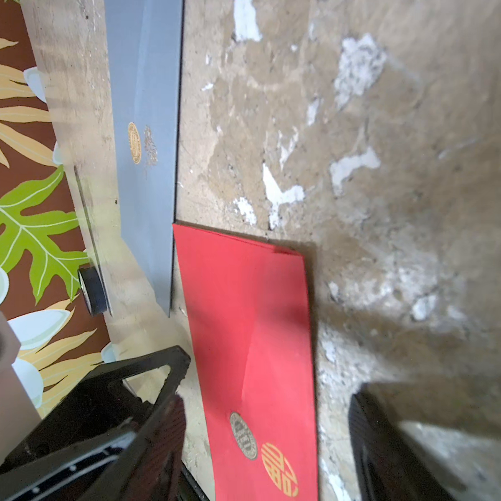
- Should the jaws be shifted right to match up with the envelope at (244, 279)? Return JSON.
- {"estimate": false}
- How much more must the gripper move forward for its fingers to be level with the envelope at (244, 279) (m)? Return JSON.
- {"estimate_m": 0.04}
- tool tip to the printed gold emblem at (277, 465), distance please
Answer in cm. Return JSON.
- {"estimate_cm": 6}
